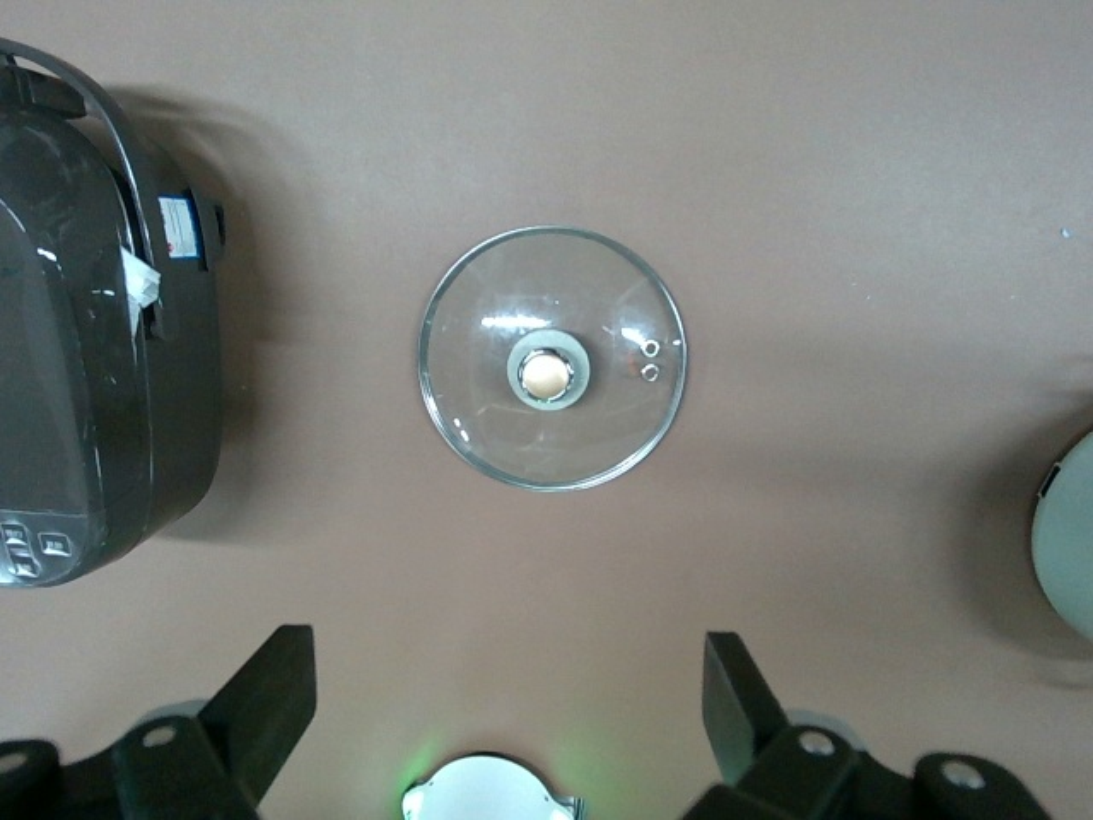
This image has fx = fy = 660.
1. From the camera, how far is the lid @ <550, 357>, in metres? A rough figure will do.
Approximately 0.53 m
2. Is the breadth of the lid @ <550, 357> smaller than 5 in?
No
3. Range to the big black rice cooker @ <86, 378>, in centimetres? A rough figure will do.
Approximately 43 cm
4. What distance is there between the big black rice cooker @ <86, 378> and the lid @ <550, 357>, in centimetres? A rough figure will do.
Approximately 32 cm
